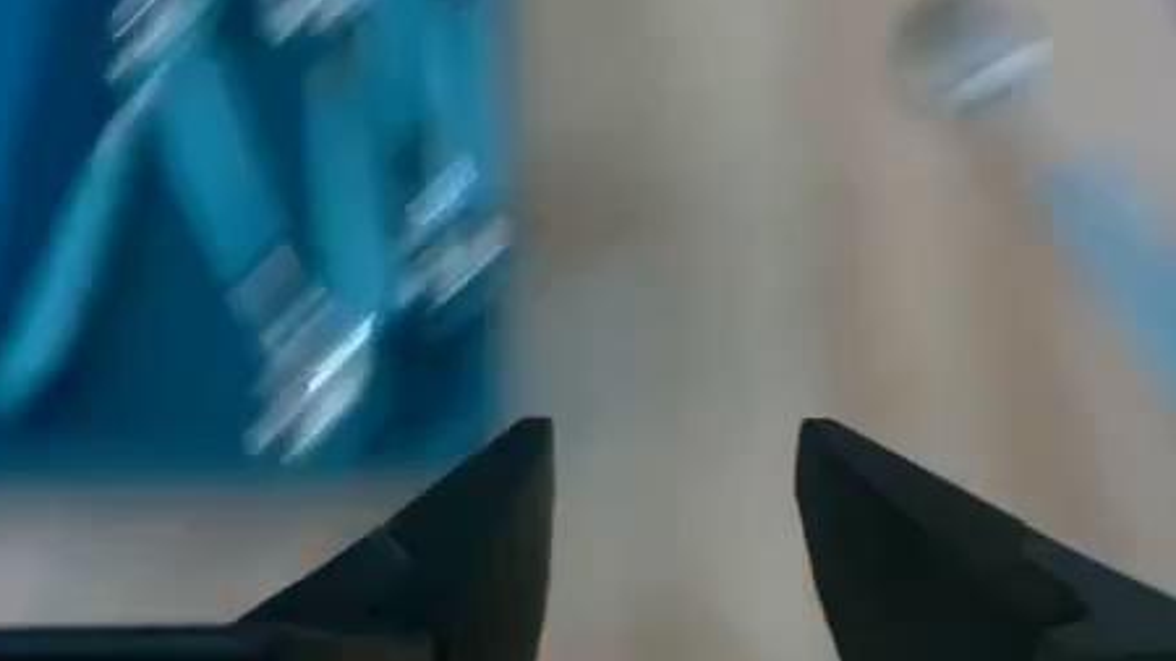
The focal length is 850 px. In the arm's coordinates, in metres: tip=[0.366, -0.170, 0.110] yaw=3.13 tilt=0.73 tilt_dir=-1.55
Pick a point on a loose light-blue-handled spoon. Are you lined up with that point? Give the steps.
Loose light-blue-handled spoon: pixel (1078, 194)
Spot straight below the gripper: (655, 547)
Gap right in the image ≈ 0.124 m
Gap up in the image ≈ 0.098 m
Image right, in the arm's axes = (cos(yaw), sin(yaw)) = (cos(3.13), sin(3.13)) = (-1.000, 0.012)
Image up, in the arm's axes = (-sin(yaw), cos(yaw)) = (-0.012, -1.000)
Move = gap right × image right + gap up × image up = 0.124 × (-1.000, 0.012) + 0.098 × (-0.012, -1.000) = (-0.125, -0.097) m
Target = tip + move = (0.366, -0.170) + (-0.125, -0.097) = (0.241, -0.267) m
Length of the move = √((-0.125)² + (-0.097)²) = 0.158 m
Lined up (within 0.02 m)? 0.158 ≥ 0.02, so no
